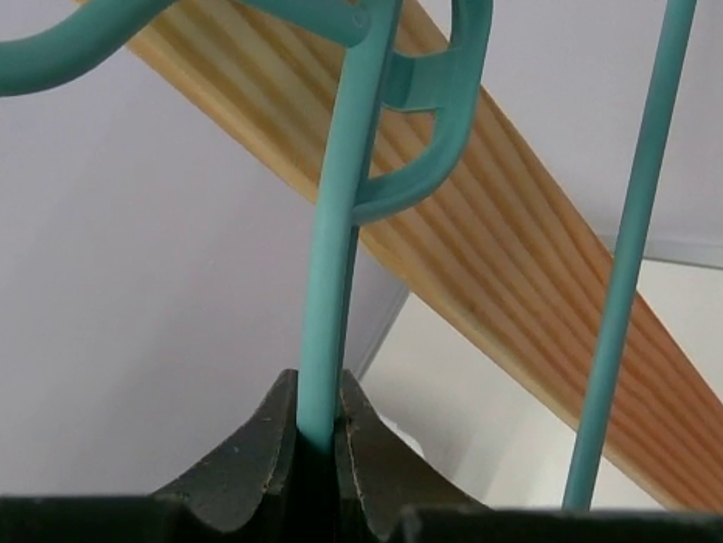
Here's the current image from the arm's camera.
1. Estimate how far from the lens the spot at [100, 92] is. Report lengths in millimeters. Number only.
676
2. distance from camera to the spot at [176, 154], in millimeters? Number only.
736
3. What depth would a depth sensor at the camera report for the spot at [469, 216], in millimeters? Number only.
152
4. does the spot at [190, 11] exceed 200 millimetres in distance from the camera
No
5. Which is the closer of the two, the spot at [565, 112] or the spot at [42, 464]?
spot at [565, 112]
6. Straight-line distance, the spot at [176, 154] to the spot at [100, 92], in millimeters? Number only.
108
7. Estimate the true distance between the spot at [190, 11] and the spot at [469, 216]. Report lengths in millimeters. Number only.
80
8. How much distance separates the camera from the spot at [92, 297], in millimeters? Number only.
704
